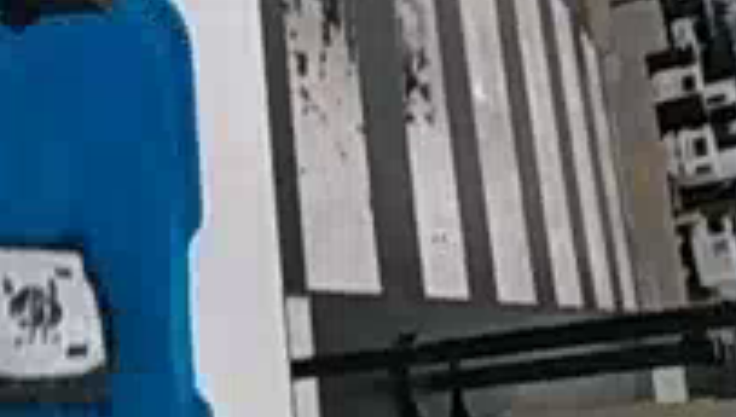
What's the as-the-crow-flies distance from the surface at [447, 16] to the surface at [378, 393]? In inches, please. Looks like 68.7 in.
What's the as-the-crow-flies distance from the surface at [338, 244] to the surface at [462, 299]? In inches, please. Looks like 33.7 in.
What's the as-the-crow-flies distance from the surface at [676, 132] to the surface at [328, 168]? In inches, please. Looks like 225.7 in.
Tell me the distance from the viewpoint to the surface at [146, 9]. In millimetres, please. 395 mm, roughly.
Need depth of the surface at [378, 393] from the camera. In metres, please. The camera is 2.218 m from the surface at [378, 393].
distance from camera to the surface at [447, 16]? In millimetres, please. It's about 3307 mm away.
